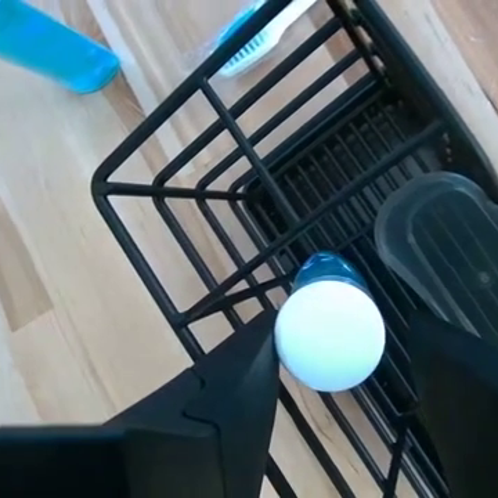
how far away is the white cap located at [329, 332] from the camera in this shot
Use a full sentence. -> Relative to the camera, the white cap located at [329, 332] sits at a depth of 8.8 cm.
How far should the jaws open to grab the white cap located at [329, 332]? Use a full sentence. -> The white cap located at [329, 332] has a width of 2.1 cm.
